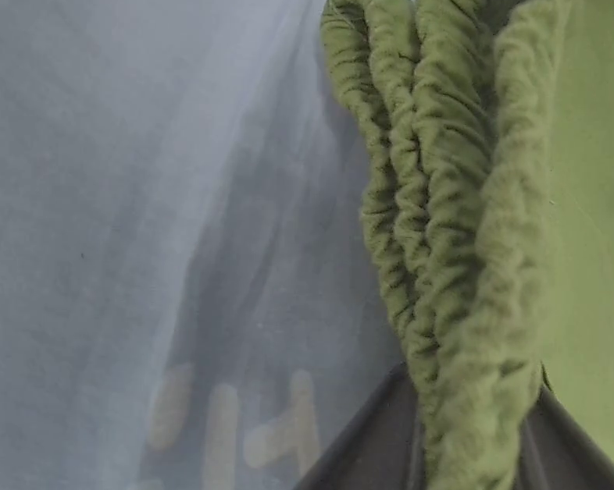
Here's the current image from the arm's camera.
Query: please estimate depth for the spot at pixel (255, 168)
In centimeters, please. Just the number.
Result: 9.4
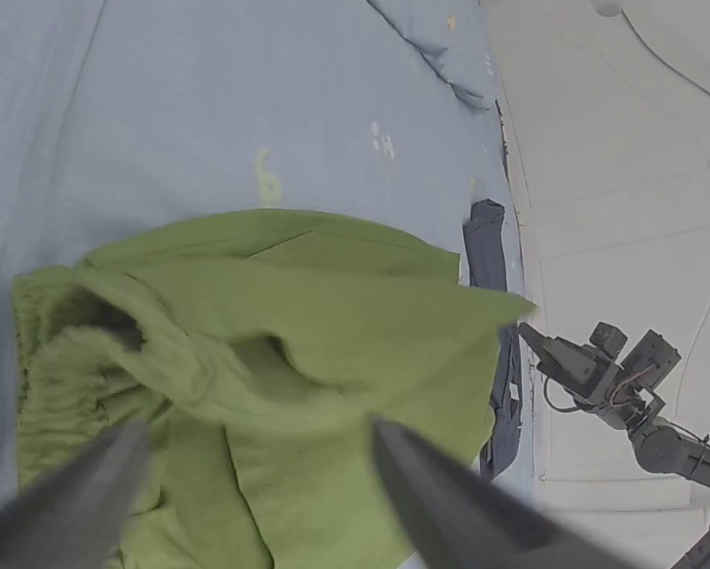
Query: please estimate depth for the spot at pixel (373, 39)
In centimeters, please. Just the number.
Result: 45.7
